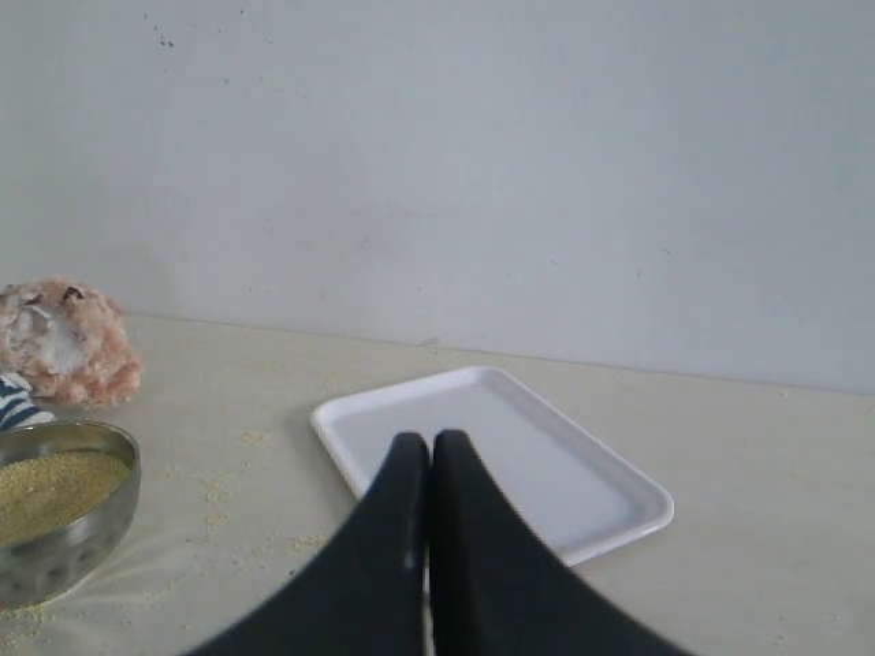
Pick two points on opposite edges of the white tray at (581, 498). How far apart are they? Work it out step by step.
True span: about 29.4 cm
Edge pixels: (329, 402), (673, 512)
Span in the image = sqrt((673 - 329)^2 + (512 - 402)^2) = 361 px
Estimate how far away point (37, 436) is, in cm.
46.0
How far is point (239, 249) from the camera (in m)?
0.75
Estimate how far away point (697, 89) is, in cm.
56.0
